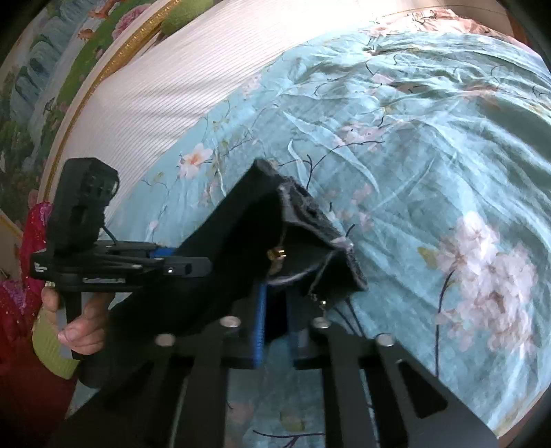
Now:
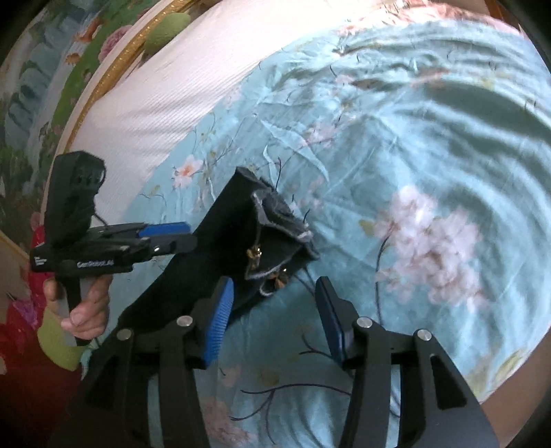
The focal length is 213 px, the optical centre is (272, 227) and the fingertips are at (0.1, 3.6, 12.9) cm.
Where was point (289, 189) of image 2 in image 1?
[324, 195]
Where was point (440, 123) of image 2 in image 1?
[498, 144]
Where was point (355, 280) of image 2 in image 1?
[413, 321]
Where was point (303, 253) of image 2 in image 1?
[344, 275]
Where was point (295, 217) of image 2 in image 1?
[333, 227]
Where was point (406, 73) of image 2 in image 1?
[451, 83]
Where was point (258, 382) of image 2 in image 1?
[277, 425]
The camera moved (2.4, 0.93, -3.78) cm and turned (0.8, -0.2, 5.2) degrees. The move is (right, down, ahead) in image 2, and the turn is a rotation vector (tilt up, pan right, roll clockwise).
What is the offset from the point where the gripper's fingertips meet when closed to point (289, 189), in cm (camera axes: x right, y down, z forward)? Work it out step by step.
Match in image 1: (324, 195)
Lens distortion: small
Without the rotation = (324, 195) rotated by (-0.8, 0.2, -5.2) degrees = (322, 193)
Shift in x = 322 - 289 = 33 px
Pixels from centre = 322 - 272 = 50 px
Depth = (focal length * move right - pixels from centre * move ahead) / shift = (213 * 2.4 - 50 * (-3.78)) / 33 = (511.2 - (-189)) / 33 = 700.2 / 33 = 21.2 cm
Right of the camera = (x - centre x) * depth / focal length = (289 - 272) * 21.2 / 213 = 1.7 cm
Down from the camera = (y - centre y) * depth / focal length = (189 - 227) * 21.2 / 213 = -3.8 cm
From the fingertips = (right, down, depth) - fingertips = (1.7, -3.8, 21.2) - (0.1, 3.6, 12.9) = (1.6, -7.4, 8.3) cm
Would closing now pinch that exact spot? no
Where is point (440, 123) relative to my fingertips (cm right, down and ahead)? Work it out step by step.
Match in image 1: (498, 144)
Lens distortion: too large to triangulate
Depth ~ 11.1 cm
Right of the camera ~ 13.0 cm
Down from the camera ~ -8.1 cm
From the fingertips = (right, down, depth) - fingertips = (13.0, -8.1, 11.1) - (0.1, 3.6, 12.9) = (12.9, -11.7, -1.8) cm
Would closing now pinch that exact spot? no
